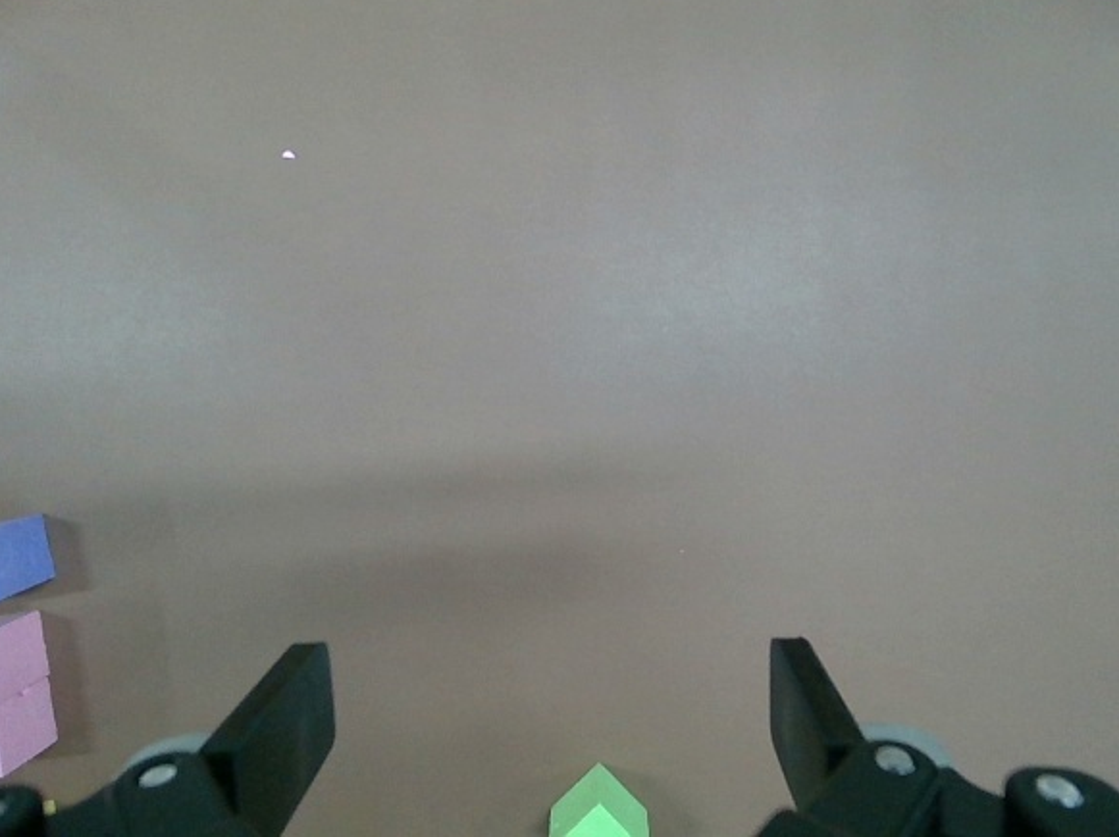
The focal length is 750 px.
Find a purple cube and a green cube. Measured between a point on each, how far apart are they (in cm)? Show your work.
Purple cube: pixel (16, 557), depth ≈ 62.9 cm
Green cube: pixel (598, 809), depth ≈ 60.0 cm
Offset in the image plane ≈ 53.3 cm
Depth offset = 62.9 - 60.0 = 2.9 cm
Straight-line distance = √(offset in the image plane² + depth offset²) = √(53.3² + 2.9²) = 53.4 cm
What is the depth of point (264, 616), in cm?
65.6
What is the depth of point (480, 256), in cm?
63.9
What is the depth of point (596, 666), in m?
0.648
